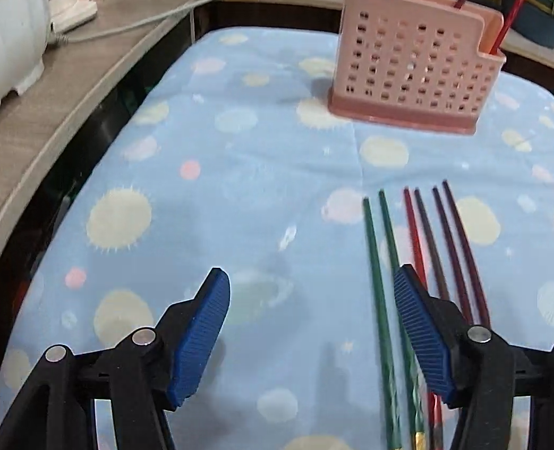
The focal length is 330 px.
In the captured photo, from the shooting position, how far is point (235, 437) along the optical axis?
6.64 inches

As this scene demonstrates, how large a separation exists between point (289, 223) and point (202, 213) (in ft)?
0.236

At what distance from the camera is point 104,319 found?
0.681 feet

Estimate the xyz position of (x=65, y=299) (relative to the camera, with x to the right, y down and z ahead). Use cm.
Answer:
(-16.6, 6.3, 21.2)

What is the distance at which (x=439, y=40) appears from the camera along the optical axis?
24.5cm

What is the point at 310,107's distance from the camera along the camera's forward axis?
0.349 m

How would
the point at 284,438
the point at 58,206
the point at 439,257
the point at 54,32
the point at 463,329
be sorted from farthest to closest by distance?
the point at 58,206 → the point at 54,32 → the point at 439,257 → the point at 284,438 → the point at 463,329

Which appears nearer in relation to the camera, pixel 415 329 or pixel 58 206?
pixel 415 329

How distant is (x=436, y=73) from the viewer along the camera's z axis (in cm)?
27.5

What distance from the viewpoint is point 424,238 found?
24.9 cm

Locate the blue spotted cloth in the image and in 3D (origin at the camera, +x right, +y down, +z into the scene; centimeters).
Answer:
[230, 186], at (-4.1, -3.3, 27.9)

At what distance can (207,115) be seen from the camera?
1.103ft

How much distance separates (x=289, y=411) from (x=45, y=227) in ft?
1.573

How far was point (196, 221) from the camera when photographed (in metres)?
0.258

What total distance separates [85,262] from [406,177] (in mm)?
292

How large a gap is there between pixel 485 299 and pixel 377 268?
9.3cm

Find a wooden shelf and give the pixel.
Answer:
(17, 170)

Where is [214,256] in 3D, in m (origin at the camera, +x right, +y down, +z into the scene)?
(-0.047, 0.024, 0.241)

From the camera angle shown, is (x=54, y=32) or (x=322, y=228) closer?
(x=322, y=228)
